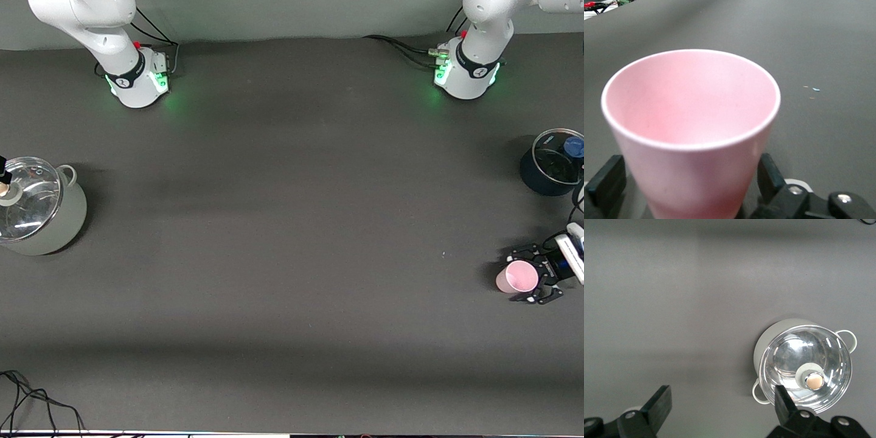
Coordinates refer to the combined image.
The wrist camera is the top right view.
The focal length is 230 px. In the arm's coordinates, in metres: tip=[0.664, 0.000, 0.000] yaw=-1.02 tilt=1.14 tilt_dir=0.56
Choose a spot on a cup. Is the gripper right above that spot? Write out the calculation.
Cup: pixel (693, 133)
Where the gripper would land: (692, 169)
Error right in the image: about 0.002 m
Error up in the image: about 0.008 m
Image right, in the arm's axes = (cos(yaw), sin(yaw)) = (cos(-1.02), sin(-1.02)) = (0.523, -0.852)
Image up, in the arm's axes = (-sin(yaw), cos(yaw)) = (0.852, 0.523)
Move = error right * image right + error up * image up = 0.002 * (0.523, -0.852) + 0.008 * (0.852, 0.523) = (0.008, 0.002) m
New position = tip + move = (0.664, 0.000) + (0.008, 0.002) = (0.672, 0.002) m
Length of the move = sqrt(0.008^2 + 0.002^2) = 0.008 m
Lined up (within 0.02 m)? 0.008 < 0.02, so yes
